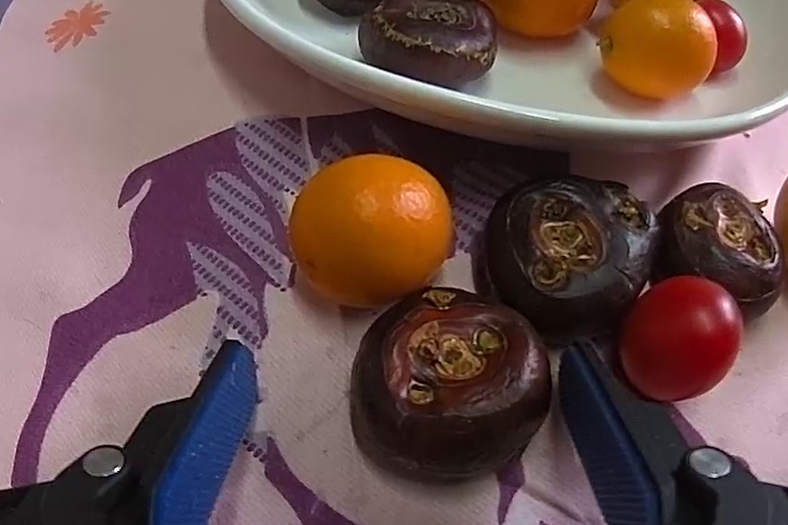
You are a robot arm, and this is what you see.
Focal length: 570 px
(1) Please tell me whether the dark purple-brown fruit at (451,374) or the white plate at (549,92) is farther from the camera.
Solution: white plate
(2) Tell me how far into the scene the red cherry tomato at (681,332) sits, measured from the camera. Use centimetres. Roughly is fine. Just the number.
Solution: 11
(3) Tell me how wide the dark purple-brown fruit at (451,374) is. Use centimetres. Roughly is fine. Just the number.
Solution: 4
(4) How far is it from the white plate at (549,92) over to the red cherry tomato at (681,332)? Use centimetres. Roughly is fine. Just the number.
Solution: 10
